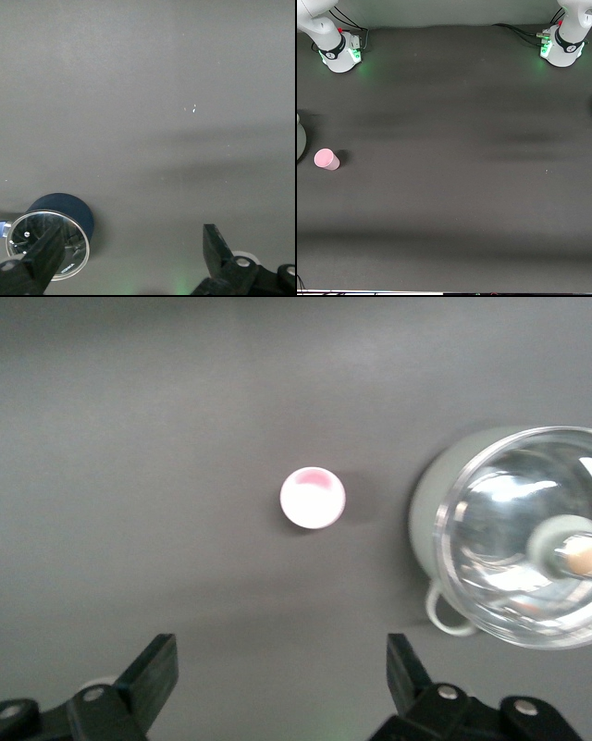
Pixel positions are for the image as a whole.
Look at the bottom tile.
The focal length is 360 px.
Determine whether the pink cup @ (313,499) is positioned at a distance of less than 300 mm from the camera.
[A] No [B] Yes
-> A
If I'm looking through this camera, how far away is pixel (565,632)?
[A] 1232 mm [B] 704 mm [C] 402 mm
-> C
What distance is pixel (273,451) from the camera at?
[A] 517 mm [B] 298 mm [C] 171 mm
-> A
